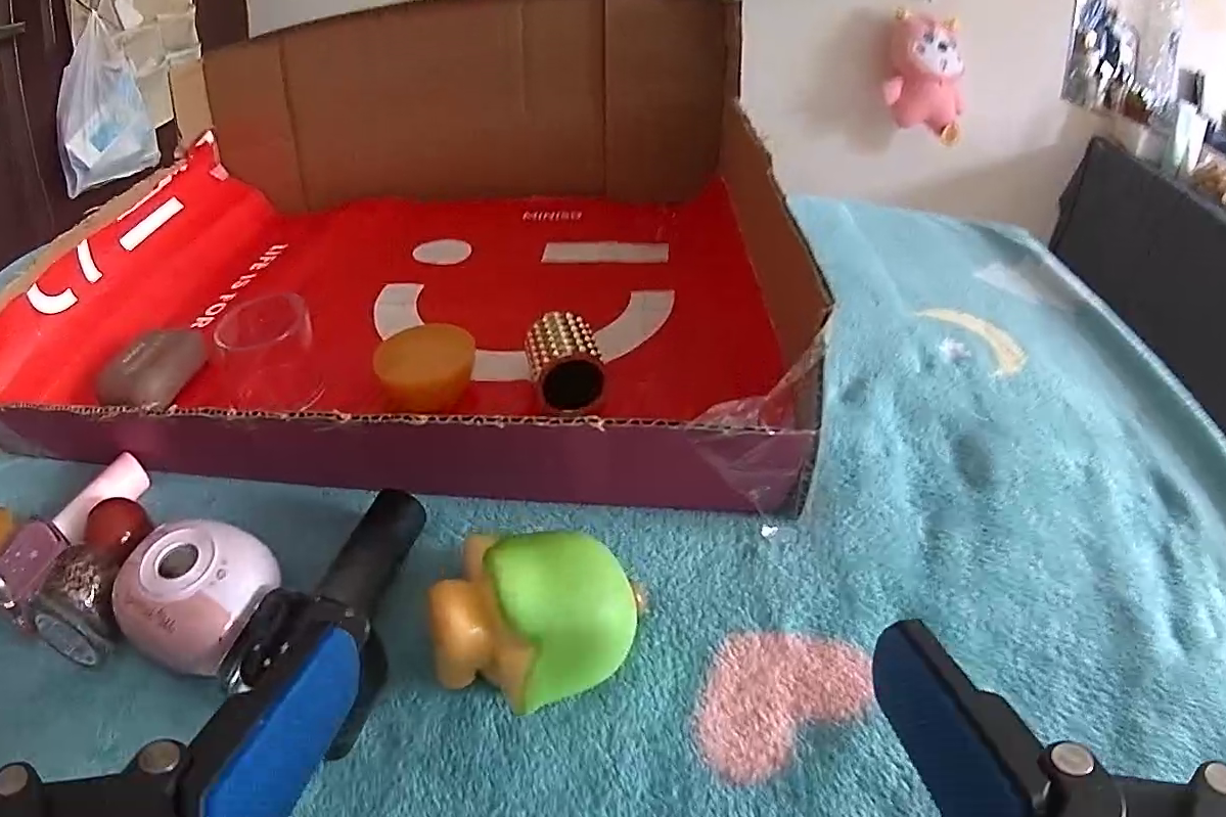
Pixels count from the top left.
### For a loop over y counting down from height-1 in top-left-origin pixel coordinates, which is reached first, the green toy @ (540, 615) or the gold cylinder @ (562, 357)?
the green toy

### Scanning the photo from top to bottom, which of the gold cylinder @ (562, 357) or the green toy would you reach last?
the green toy

